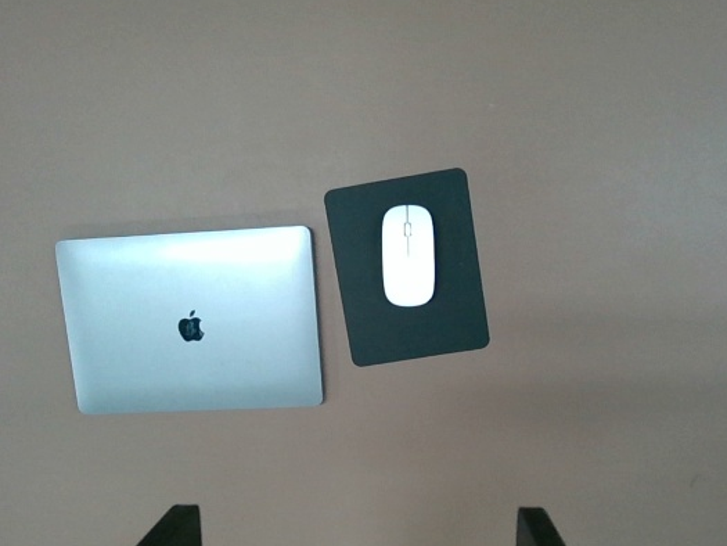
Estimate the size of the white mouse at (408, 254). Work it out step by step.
True size ≈ 11.3 cm
Edge pixels: (408, 205), (408, 306)
Size in the image = 306 − 205 = 101 px
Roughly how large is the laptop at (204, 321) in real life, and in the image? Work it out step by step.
True size ≈ 30.3 cm
Edge pixels: (67, 330), (316, 315)
Size in the image = √((316 − 67)² + (330 − 315)²) = 249 px
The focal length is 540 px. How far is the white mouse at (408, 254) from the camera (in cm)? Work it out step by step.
Distance = focal length × true size / size in the image = 540 × 11.3 / 101 = 60.4 cm
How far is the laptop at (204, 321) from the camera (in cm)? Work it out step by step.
Distance = focal length × true size / size in the image = 540 × 30.3 / 249 = 65.7 cm
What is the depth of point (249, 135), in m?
0.61
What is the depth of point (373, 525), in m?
0.67
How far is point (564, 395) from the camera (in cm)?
63.9
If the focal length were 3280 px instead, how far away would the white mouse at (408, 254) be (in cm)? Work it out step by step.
Distance = focal length × true size / size in the image = 3280 × 11.3 / 101 = 367.0 cm
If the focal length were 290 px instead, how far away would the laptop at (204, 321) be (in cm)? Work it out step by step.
Distance = focal length × true size / size in the image = 290 × 30.3 / 249 = 35.3 cm
